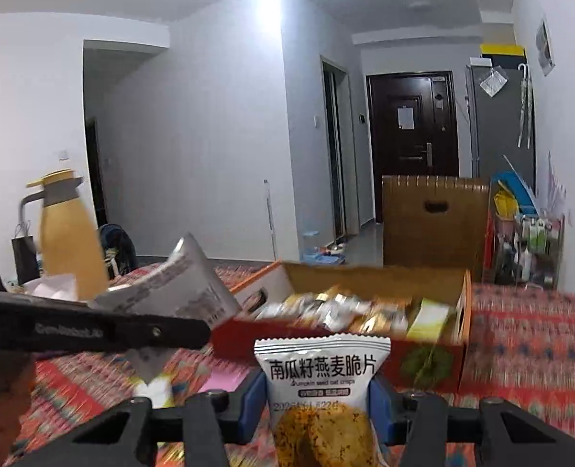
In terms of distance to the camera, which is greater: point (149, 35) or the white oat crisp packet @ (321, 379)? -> point (149, 35)
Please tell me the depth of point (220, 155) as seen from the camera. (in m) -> 3.21
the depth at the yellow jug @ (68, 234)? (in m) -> 0.61
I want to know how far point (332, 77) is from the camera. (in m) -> 3.83
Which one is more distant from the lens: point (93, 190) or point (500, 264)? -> point (93, 190)
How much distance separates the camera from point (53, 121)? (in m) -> 2.31
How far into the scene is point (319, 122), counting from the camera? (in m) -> 3.41
